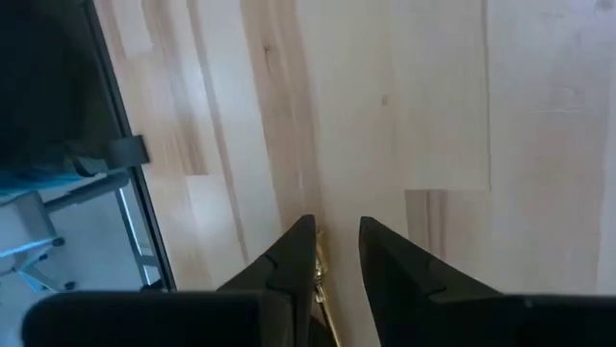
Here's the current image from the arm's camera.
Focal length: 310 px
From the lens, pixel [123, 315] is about 3cm away.
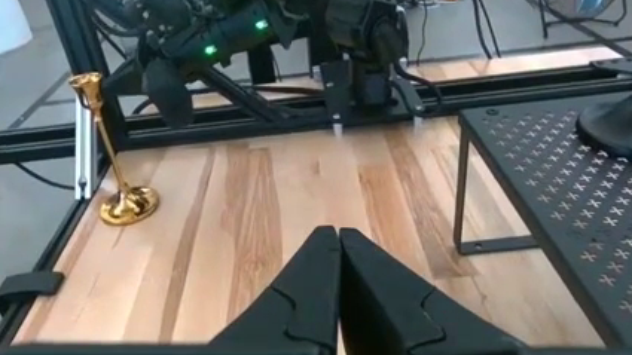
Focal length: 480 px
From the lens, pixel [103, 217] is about 53cm away.
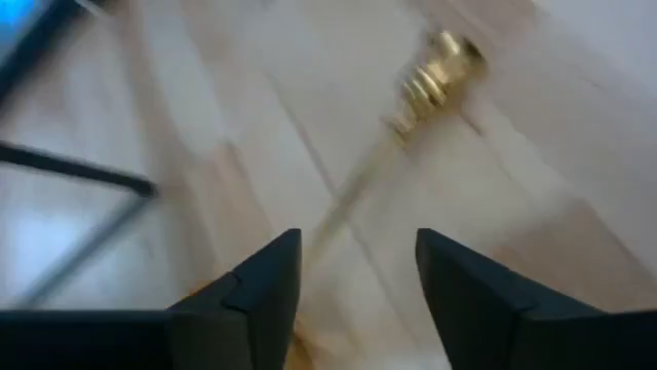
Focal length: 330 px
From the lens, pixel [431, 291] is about 9cm away.
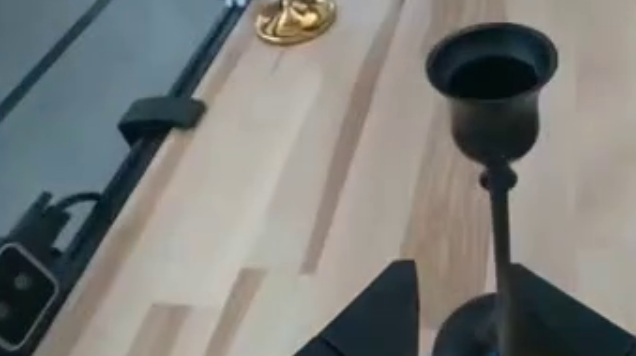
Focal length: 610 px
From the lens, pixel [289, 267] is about 34cm away.
